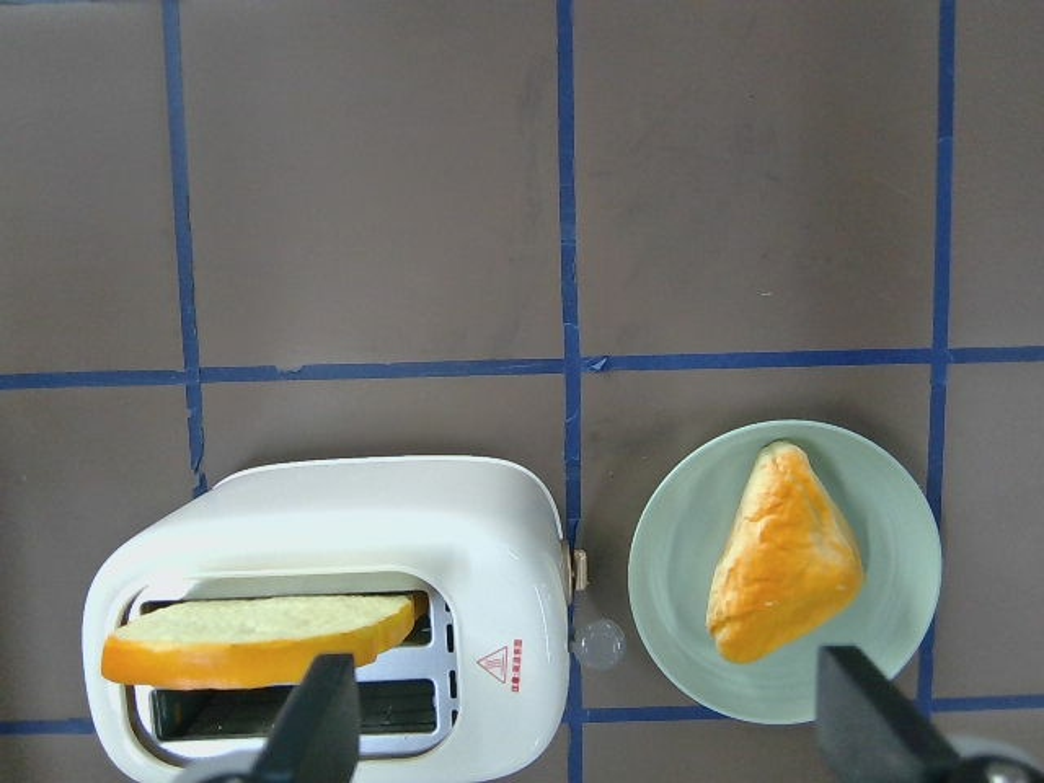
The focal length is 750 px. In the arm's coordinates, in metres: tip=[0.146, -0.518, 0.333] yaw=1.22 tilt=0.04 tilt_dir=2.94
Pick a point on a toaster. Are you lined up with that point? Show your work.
Toaster: pixel (462, 702)
Where the gripper would land: (549, 454)
Offset right in the image ≈ -0.044 m
Offset up in the image ≈ -0.091 m
Image right, in the arm's axes = (cos(yaw), sin(yaw)) = (cos(1.22), sin(1.22)) = (0.344, 0.939)
Image up, in the arm's axes = (-sin(yaw), cos(yaw)) = (-0.939, 0.344)
Move = offset right * image right + offset up * image up = -0.044 * (0.344, 0.939) + (-0.091) * (-0.939, 0.344) = (0.070, -0.073) m
Target = tip + move = (0.146, -0.518) + (0.070, -0.073) = (0.216, -0.591) m
Length of the move = sqrt(0.070^2 + (-0.073)^2) = 0.101 m
Lined up (within 0.02 m)? 0.101 >= 0.02, so no
